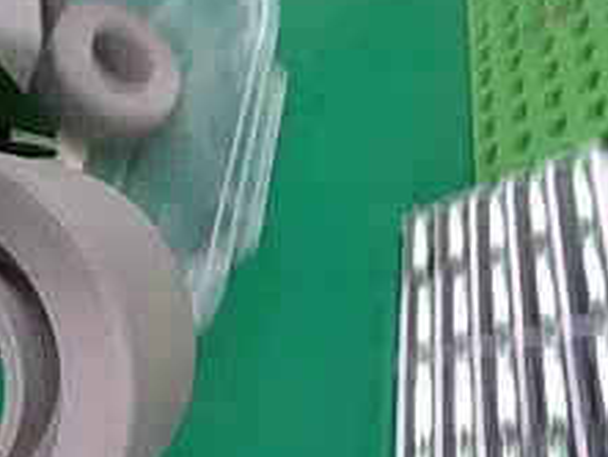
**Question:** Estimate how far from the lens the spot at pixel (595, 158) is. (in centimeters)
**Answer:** Approx. 52.7 cm.

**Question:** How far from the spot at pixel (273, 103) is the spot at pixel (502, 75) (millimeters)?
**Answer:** Approx. 606 mm.

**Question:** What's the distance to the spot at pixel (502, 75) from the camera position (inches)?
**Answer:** Approx. 34.6 in.

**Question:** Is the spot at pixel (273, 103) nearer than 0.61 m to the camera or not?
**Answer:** Yep.

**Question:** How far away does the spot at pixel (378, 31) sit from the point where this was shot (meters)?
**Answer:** Approx. 0.789 m.

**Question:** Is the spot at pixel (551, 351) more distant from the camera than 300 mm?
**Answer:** Yep.

